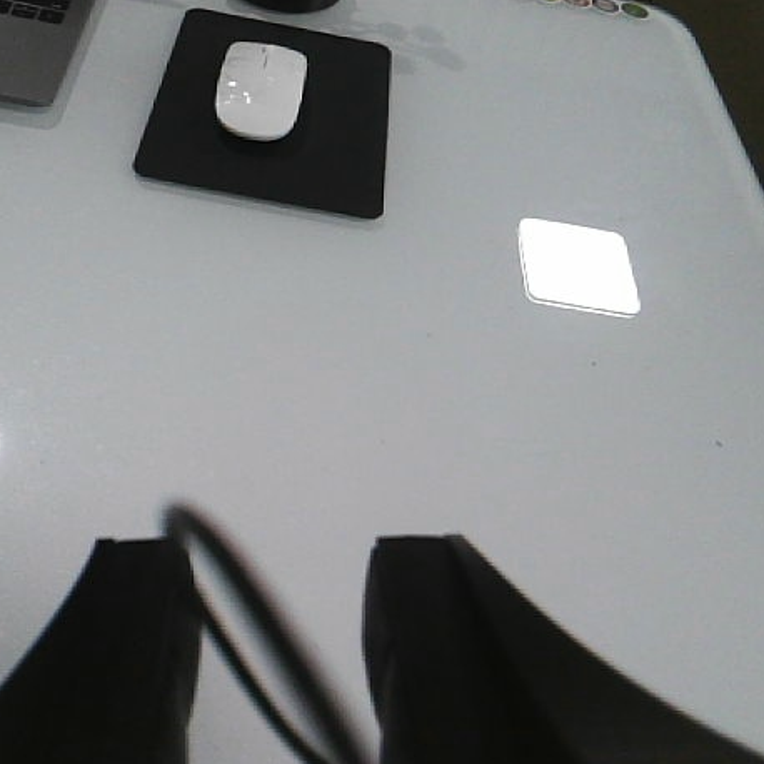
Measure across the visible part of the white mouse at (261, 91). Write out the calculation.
Actual size ≈ 5.8 cm
Edges: (217, 84), (301, 98)
Size in pixels = √((301 − 217)² + (98 − 84)²) = 85 px
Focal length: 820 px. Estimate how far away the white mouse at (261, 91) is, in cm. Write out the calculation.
Depth = focal length × actual size ÷ size in pixels = 820 × 5.8 ÷ 85 = 56.0 cm
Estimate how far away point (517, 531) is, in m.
0.407
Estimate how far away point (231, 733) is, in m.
0.332
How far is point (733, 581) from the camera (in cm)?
40.8
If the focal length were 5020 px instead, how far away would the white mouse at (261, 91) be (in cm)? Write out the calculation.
Depth = focal length × actual size ÷ size in pixels = 5020 × 5.8 ÷ 85 = 342.5 cm
